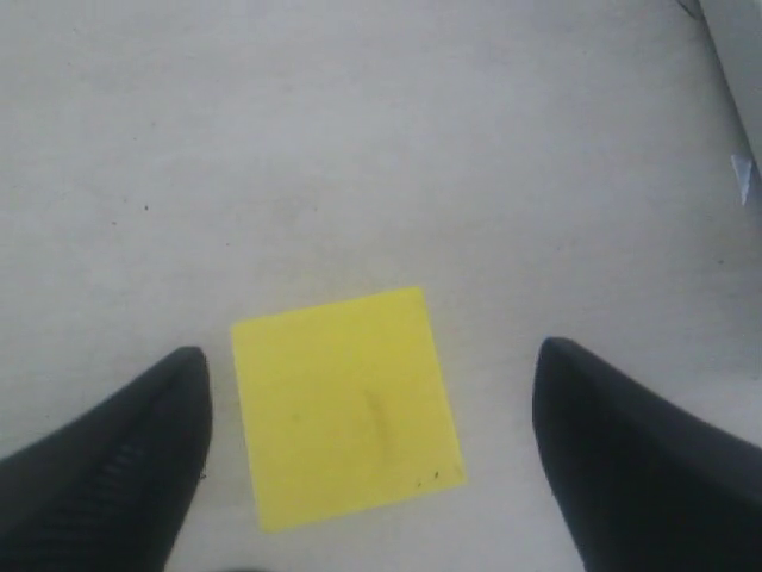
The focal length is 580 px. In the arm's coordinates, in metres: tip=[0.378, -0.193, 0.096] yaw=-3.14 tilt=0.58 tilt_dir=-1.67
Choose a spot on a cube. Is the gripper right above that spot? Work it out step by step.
Cube: at (347, 406)
Going straight down, the gripper lands at: (373, 407)
Error right in the image ≈ -0.008 m
Error up in the image ≈ 0.000 m
Image right, in the arm's axes = (cos(yaw), sin(yaw)) = (cos(-3.14), sin(-3.14)) = (-1.000, -0.002)
Image up, in the arm's axes = (-sin(yaw), cos(yaw)) = (0.002, -1.000)
Move = error right · image right + error up · image up = -0.008 · (-1.000, -0.002) + 0.000 · (0.002, -1.000) = (0.008, 0.000) m
Target = tip + move = (0.378, -0.193) + (0.008, 0.000) = (0.386, -0.193) m
Length of the move = √(0.008² + 0.000²) = 0.008 m
Lined up (within 0.02 m)? 0.008 < 0.02, so yes
